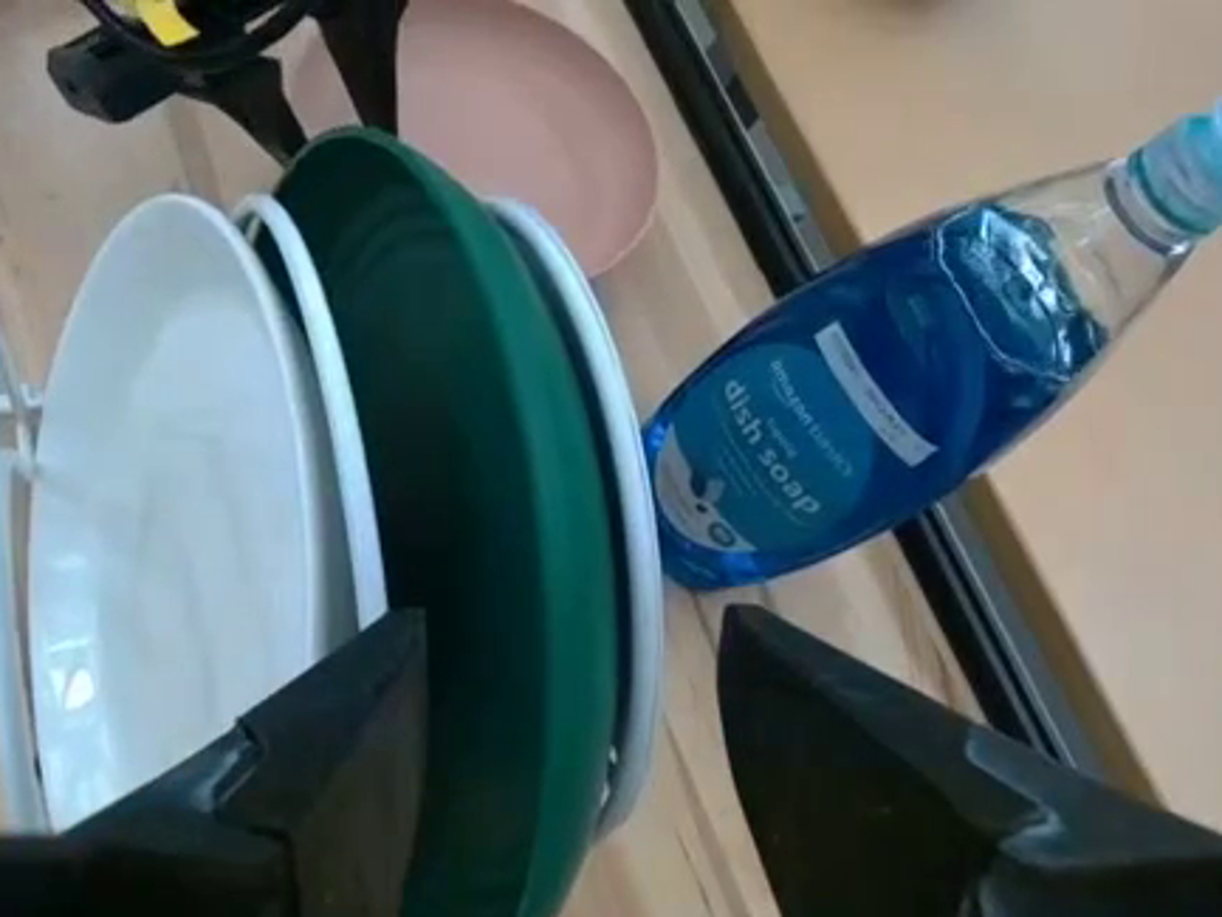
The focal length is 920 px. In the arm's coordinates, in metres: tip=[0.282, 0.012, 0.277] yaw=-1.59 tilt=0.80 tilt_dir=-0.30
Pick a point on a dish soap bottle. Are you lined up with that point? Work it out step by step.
Dish soap bottle: at (918, 396)
Where the gripper would land, going straight down: (326, 818)
Error right in the image ≈ 0.171 m
Error up in the image ≈ 0.128 m
Image right, in the arm's axes = (cos(yaw), sin(yaw)) = (cos(-1.59), sin(-1.59)) = (-0.019, -1.000)
Image up, in the arm's axes = (-sin(yaw), cos(yaw)) = (1.000, -0.019)
Move = error right × image right + error up × image up = 0.171 × (-0.019, -1.000) + 0.128 × (1.000, -0.019) = (0.125, -0.173) m
Target = tip + move = (0.282, 0.012) + (0.125, -0.173) = (0.407, -0.161) m
Length of the move = √(0.125² + (-0.173)²) = 0.213 m
Lined up (within 0.02 m)? 0.213 ≥ 0.02, so no
